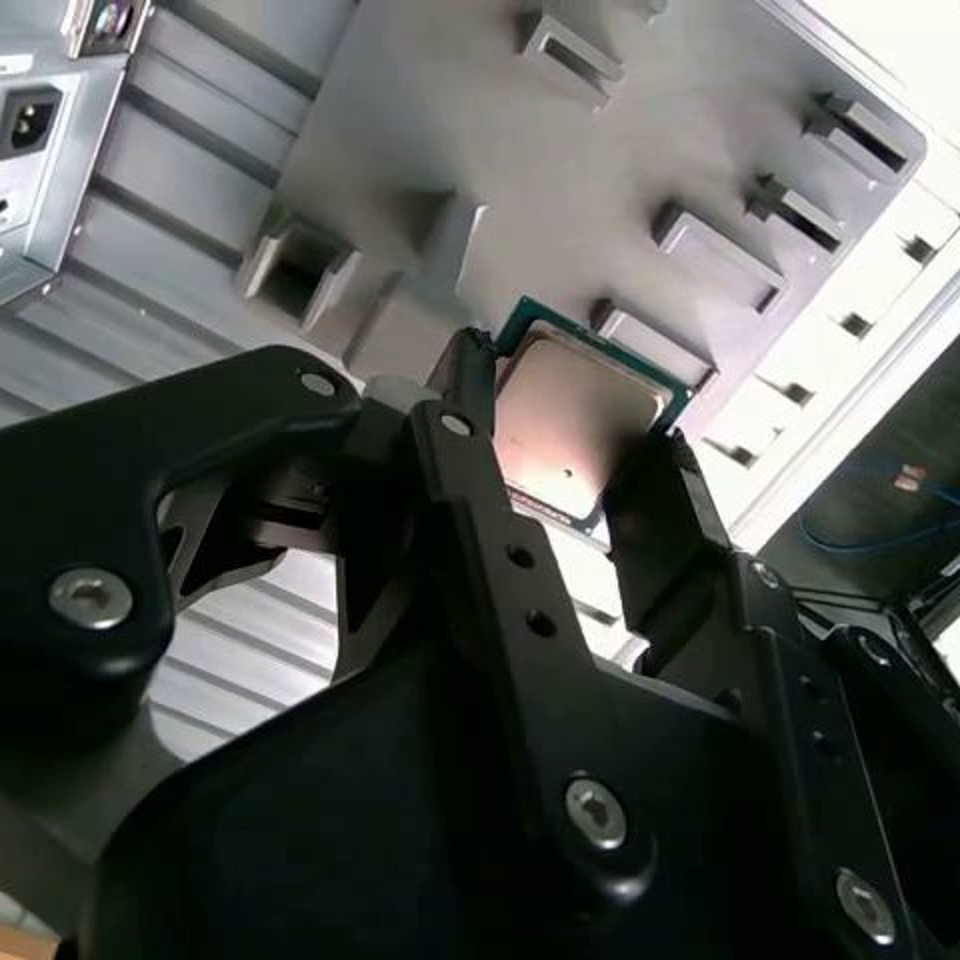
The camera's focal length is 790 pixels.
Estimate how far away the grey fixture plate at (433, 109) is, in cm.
31.6
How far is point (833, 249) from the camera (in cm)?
31.1
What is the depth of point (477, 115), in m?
0.307
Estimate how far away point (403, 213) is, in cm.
32.6
